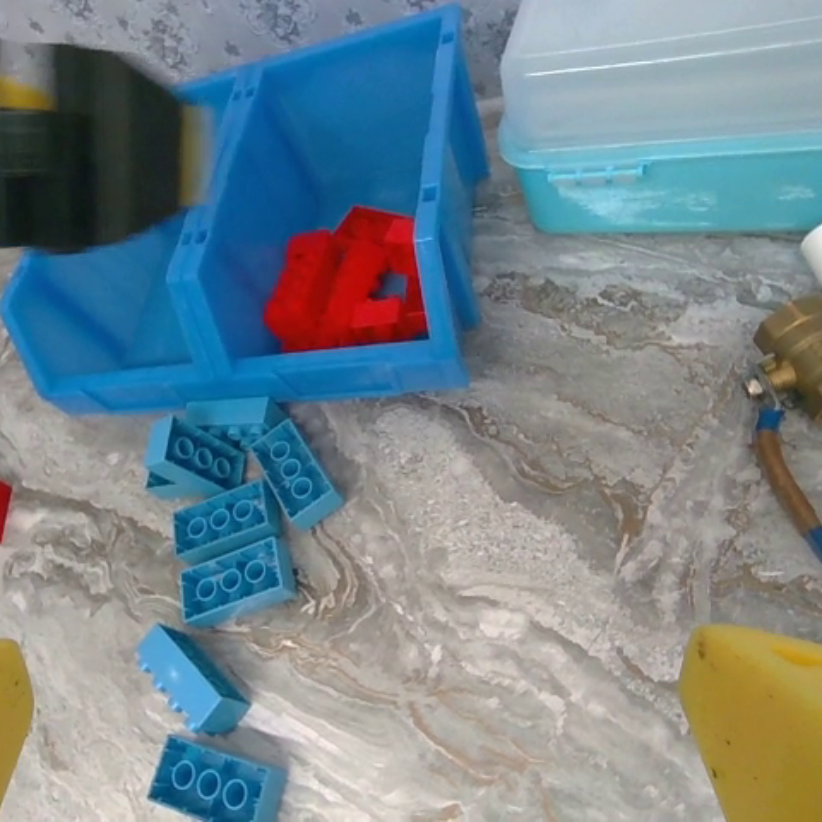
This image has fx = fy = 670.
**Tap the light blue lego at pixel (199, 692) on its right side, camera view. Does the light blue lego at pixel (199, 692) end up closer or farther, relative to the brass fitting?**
farther

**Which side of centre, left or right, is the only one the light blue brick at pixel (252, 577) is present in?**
left

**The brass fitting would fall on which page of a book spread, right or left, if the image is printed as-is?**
right

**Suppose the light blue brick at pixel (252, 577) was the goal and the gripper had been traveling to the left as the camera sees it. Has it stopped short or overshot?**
stopped short

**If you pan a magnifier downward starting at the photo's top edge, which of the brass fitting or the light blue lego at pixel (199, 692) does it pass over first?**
the brass fitting

